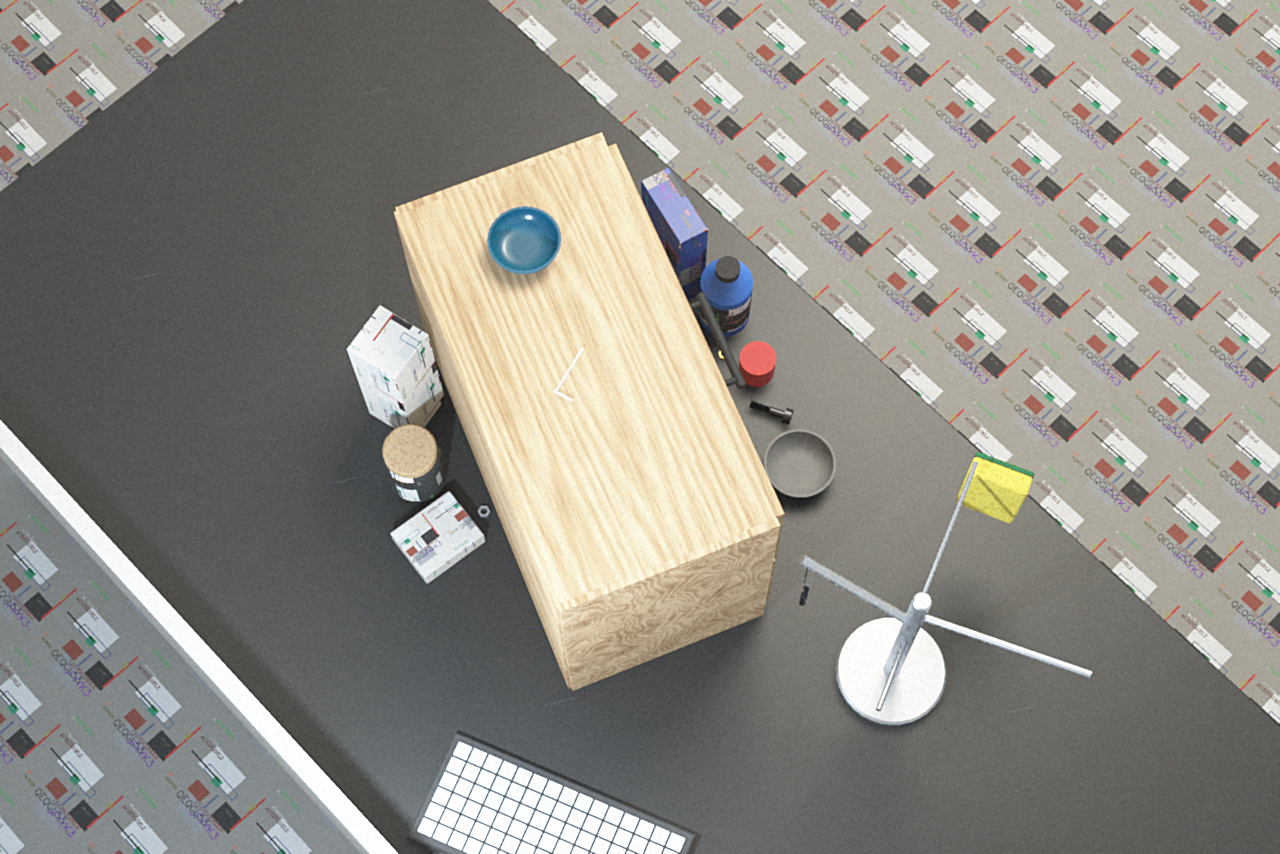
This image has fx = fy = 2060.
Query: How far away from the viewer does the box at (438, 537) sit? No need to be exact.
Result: 245cm
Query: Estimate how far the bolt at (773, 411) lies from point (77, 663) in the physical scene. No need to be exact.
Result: 125cm
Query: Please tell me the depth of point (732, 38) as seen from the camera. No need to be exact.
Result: 352cm
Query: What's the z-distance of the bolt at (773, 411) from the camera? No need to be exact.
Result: 252cm
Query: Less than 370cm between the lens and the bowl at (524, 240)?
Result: Yes
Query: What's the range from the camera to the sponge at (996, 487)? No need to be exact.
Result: 224cm
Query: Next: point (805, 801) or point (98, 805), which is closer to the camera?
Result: Point (805, 801)
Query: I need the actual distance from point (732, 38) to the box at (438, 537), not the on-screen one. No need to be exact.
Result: 139cm
